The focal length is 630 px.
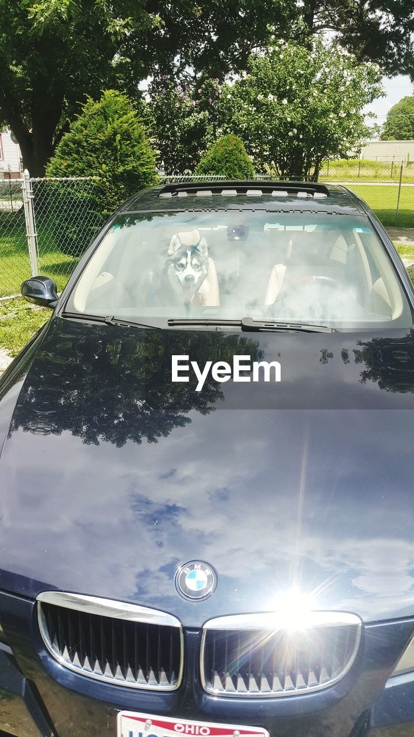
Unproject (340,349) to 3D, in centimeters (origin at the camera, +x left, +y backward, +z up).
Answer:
(-56, -264, 8)

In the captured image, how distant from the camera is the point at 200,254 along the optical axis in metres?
3.28

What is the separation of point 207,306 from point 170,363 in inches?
23.9

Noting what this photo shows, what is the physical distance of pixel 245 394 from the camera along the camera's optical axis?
2.32 meters

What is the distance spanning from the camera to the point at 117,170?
938 cm

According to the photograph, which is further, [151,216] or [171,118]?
[171,118]

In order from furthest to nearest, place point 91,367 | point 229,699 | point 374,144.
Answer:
point 374,144 > point 91,367 > point 229,699

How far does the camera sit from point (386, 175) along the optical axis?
53.5 metres

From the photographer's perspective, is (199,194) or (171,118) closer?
(199,194)

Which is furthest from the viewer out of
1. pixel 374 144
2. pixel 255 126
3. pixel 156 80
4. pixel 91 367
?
pixel 374 144

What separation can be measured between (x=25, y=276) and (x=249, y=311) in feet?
26.0

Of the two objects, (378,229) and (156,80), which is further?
(156,80)

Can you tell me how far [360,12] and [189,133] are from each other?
1143cm

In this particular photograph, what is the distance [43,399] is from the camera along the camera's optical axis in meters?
2.34

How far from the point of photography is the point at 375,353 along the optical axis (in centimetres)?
262

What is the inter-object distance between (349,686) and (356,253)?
226 cm

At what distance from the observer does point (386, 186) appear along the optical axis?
42656mm

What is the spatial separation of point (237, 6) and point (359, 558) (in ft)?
70.6

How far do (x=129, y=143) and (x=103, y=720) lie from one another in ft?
29.6

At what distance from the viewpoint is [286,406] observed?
2.23 meters

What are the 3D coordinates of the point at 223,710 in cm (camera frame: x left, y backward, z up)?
(-4, -149, -81)

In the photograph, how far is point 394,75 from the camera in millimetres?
24859

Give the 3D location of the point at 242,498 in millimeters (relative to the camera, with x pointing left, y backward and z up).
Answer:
(-102, -1780, -369)
